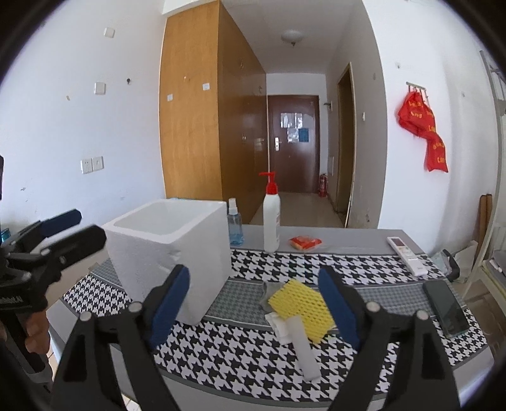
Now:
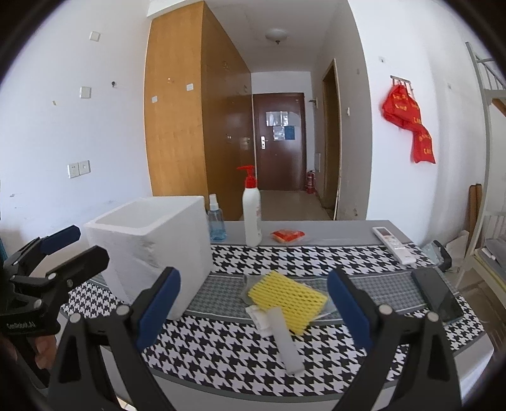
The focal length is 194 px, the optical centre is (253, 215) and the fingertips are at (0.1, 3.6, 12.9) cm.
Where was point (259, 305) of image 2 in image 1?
[279, 313]
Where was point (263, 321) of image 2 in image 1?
[282, 329]
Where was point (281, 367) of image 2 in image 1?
[299, 374]
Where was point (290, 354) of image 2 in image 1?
[308, 361]
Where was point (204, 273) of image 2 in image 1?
[223, 278]
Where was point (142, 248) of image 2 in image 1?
[168, 256]
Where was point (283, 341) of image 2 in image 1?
[302, 348]
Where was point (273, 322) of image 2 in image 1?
[292, 329]
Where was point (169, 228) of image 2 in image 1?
[193, 235]
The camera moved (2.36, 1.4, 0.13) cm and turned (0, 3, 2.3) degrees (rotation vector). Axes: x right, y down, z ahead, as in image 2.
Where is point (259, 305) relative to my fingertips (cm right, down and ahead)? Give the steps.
In image 1: (279, 313)
Lens distortion: too large to triangulate
Depth by eye ≈ 28.0 cm
Right of the camera ≈ 1.0 cm
Down from the camera ≈ 14.1 cm
Offset = (right, down, depth) - fingertips = (1.0, 14.1, 28.0) - (0.1, 3.6, 12.9) = (0.9, 10.5, 15.1) cm
Would closing now pinch that exact spot? no
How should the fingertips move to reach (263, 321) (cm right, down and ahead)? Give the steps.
In image 1: (282, 329)
Lens distortion: too large to triangulate
Depth by eye ≈ 25.9 cm
Right of the camera ≈ 1.5 cm
Down from the camera ≈ 15.9 cm
Offset = (right, down, depth) - fingertips = (1.5, 15.9, 25.9) - (0.1, 3.6, 12.9) = (1.4, 12.3, 13.0) cm
Would closing now pinch that exact spot? no
